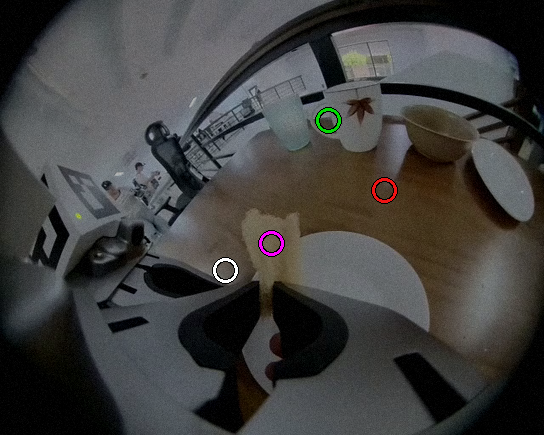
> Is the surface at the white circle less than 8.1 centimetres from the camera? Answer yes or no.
no
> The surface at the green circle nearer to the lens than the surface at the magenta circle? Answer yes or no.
no
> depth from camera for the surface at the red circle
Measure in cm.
11.6
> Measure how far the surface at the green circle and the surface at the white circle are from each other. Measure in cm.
40.3
